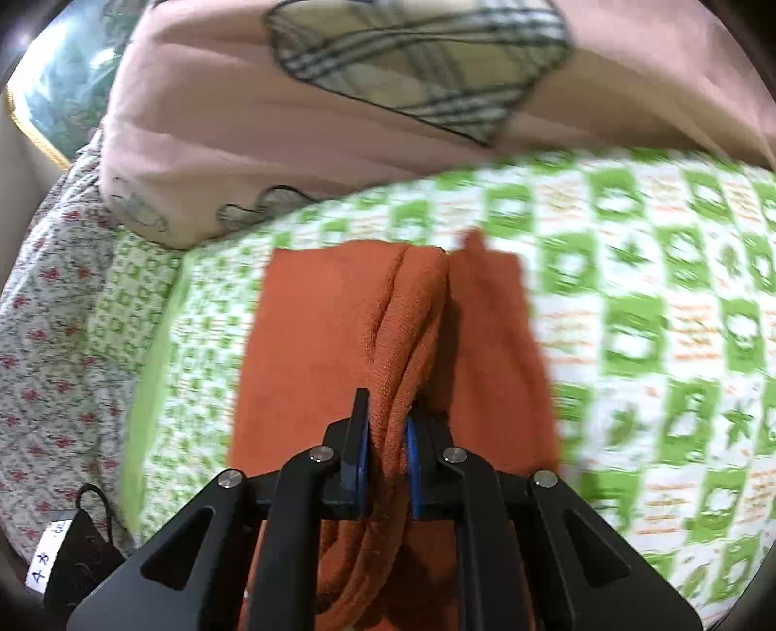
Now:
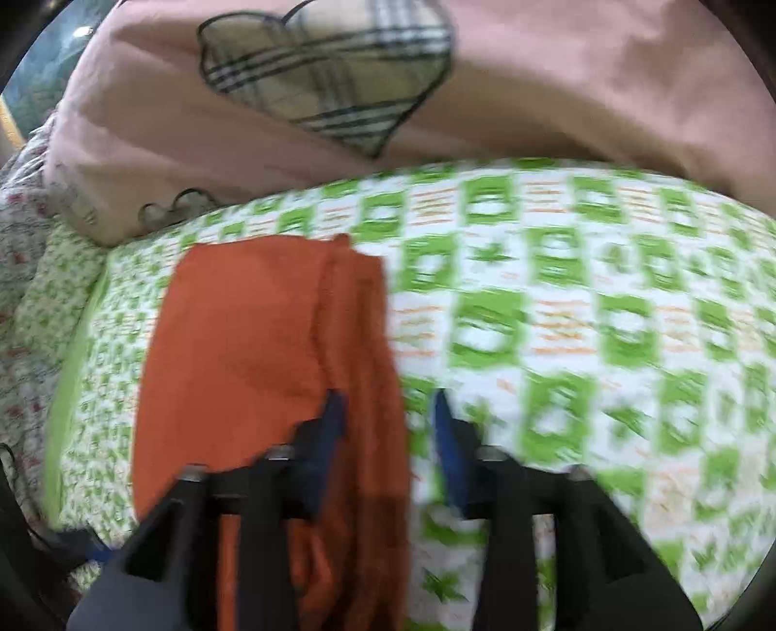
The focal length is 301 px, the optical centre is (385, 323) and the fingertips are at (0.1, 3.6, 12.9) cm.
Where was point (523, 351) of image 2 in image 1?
[666, 358]
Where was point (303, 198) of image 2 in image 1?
[414, 191]
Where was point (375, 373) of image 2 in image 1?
[522, 381]
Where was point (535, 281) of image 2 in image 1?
[670, 284]
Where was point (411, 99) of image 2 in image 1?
[520, 85]
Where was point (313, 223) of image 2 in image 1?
[432, 217]
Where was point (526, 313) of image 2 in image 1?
[666, 319]
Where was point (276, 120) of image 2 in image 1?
[375, 107]
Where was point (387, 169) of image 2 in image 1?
[504, 159]
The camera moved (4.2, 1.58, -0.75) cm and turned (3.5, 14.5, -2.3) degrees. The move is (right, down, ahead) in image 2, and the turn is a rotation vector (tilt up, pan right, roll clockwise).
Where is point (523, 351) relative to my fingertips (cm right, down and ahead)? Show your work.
Match in image 1: (666, 358)
Lens distortion: too large to triangulate
Estimated depth: about 14.0 cm
Right of the camera: about 7.0 cm
Down from the camera: about 1.4 cm
Offset = (right, down, depth) - fingertips = (7.0, 1.4, 14.0) - (0.1, 3.6, 12.9) = (6.9, -2.2, 1.1) cm
Between the fingers? no
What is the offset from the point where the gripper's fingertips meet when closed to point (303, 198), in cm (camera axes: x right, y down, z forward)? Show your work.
Match in image 1: (414, 191)
Lens distortion: too large to triangulate
Estimated depth: about 24.9 cm
Right of the camera: about -7.4 cm
Down from the camera: about -11.3 cm
Offset = (right, down, depth) - fingertips = (-7.4, -11.3, 24.9) - (0.1, 3.6, 12.9) = (-7.5, -14.9, 12.0) cm
Between the fingers? no
